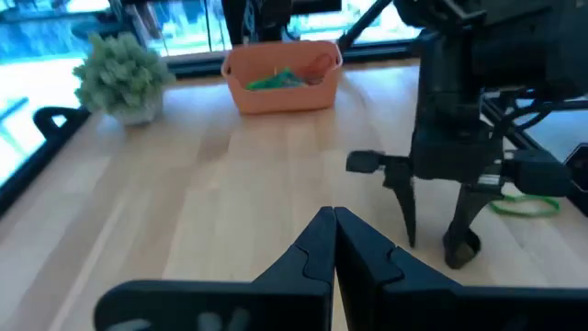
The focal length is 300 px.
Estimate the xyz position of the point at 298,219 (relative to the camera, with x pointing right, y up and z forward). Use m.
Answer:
(0.002, -0.060, 0.353)

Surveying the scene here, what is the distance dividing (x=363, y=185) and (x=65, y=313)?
0.35 m

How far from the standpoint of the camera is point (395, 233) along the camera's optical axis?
32.9 centimetres

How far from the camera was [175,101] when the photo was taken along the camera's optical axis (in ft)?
1.96

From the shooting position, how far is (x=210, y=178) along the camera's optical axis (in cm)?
41.7

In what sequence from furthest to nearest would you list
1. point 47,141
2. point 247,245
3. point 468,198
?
1. point 47,141
2. point 247,245
3. point 468,198

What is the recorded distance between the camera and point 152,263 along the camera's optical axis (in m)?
0.32

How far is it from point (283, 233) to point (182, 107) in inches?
14.50

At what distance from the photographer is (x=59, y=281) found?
0.31m

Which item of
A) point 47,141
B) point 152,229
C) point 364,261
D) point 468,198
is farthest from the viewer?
point 47,141

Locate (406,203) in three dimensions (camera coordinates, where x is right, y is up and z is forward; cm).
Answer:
(11.0, -3.5, 29.8)

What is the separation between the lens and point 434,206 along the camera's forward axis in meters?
0.35

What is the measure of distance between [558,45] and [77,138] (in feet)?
2.11

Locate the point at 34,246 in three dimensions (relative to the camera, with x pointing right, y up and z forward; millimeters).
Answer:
(-311, -93, 349)

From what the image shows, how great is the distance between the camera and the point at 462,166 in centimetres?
22.4

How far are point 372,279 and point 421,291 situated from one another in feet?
0.07

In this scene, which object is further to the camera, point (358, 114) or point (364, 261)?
point (358, 114)

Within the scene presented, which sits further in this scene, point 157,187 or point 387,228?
point 157,187

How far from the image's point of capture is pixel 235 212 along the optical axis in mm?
367

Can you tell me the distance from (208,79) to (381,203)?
19.19 inches

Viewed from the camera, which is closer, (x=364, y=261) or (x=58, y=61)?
(x=364, y=261)

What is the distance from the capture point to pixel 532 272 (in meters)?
0.28
